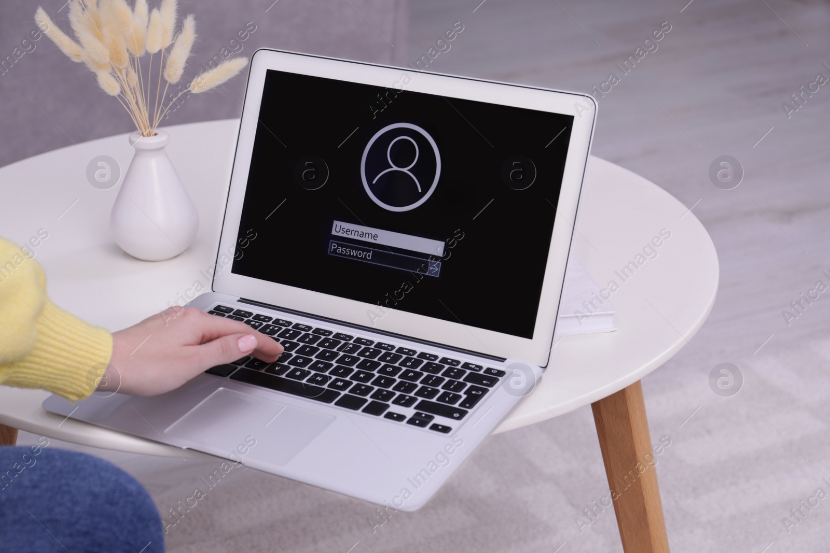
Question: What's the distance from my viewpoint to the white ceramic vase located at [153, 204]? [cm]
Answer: 116.1 cm

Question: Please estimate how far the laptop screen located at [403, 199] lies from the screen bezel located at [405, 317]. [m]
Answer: 0.102 m

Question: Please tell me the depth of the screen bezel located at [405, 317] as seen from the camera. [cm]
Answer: 105.6 cm

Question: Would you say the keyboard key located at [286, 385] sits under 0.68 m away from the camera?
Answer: nope

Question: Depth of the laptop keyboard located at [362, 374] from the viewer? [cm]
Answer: 99.9 cm

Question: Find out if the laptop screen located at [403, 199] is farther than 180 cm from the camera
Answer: nope

